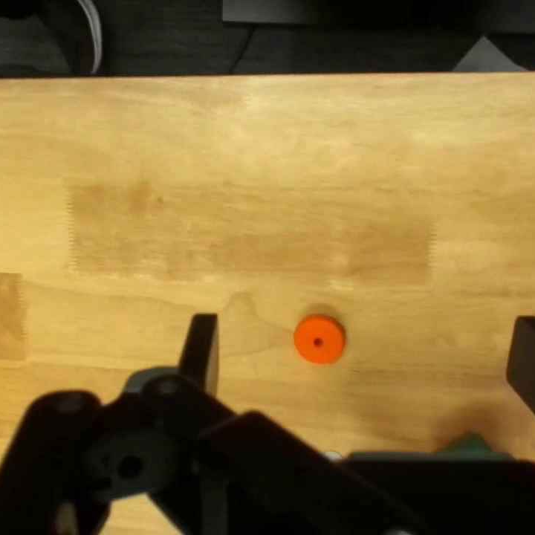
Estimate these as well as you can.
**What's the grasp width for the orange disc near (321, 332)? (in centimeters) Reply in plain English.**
Just about 3.7 cm.

